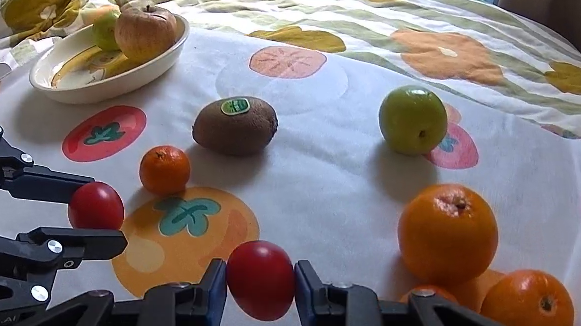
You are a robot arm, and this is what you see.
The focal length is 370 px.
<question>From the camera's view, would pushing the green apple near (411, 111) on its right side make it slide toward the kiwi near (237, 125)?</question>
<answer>yes</answer>
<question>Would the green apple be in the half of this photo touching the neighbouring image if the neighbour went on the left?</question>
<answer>no</answer>
